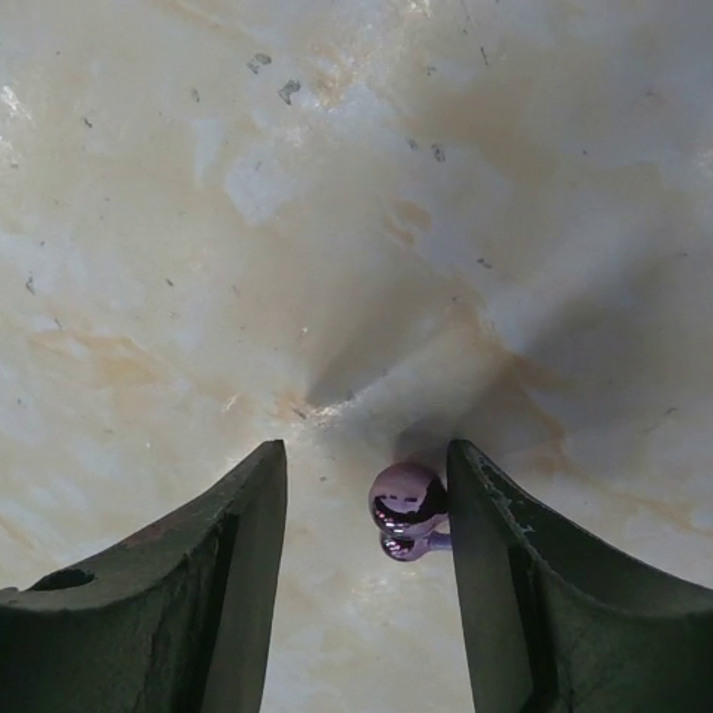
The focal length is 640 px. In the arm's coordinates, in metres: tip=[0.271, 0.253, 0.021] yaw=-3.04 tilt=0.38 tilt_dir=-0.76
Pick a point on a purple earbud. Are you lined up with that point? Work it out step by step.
Purple earbud: at (409, 490)
Spot straight below the gripper: (375, 432)
Gap right in the image ≈ 0.010 m
Gap up in the image ≈ -0.009 m
Image right, in the arm's axes = (cos(yaw), sin(yaw)) = (cos(-3.04), sin(-3.04)) = (-0.995, -0.101)
Image up, in the arm's axes = (-sin(yaw), cos(yaw)) = (0.101, -0.995)
Move = gap right × image right + gap up × image up = 0.010 × (-0.995, -0.101) + (-0.009) × (0.101, -0.995) = (-0.011, 0.008) m
Goal = tip + move = (0.271, 0.253) + (-0.011, 0.008) = (0.260, 0.261) m
Distance to move = √((-0.011)² + 0.008²) = 0.014 m
Lined up (within 0.02 m)? 0.014 < 0.02, so yes
